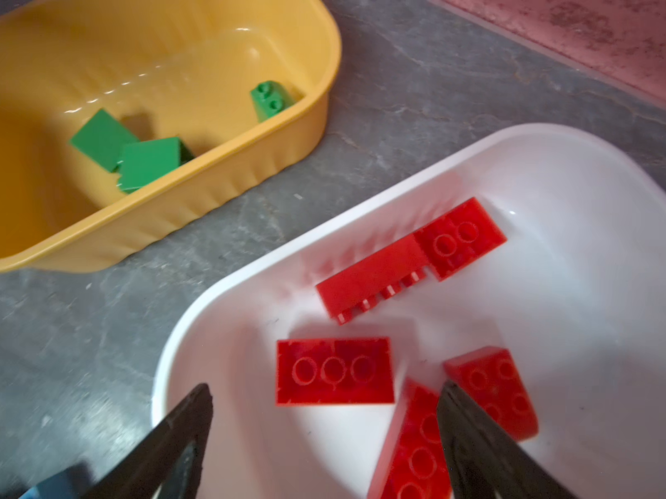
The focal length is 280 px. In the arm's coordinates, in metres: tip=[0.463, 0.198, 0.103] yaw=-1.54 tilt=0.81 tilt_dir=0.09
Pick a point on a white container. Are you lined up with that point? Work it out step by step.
White container: pixel (596, 259)
Where the gripper would land if it went straight down: (324, 381)
Gap right in the image ≈ 0.155 m
Gap up in the image ≈ 0.060 m
Image right, in the arm's axes = (cos(yaw), sin(yaw)) = (cos(-1.54), sin(-1.54)) = (0.031, -1.000)
Image up, in the arm's axes = (-sin(yaw), cos(yaw)) = (1.000, 0.031)
Move = gap right * image right + gap up * image up = 0.155 * (0.031, -1.000) + 0.060 * (1.000, 0.031) = (0.065, -0.153) m
Goal = tip + move = (0.463, 0.198) + (0.065, -0.153) = (0.528, 0.045) m
Distance to move = sqrt(0.065^2 + (-0.153)^2) = 0.166 m
Lined up (within 0.02 m)? 0.166 >= 0.02, so no
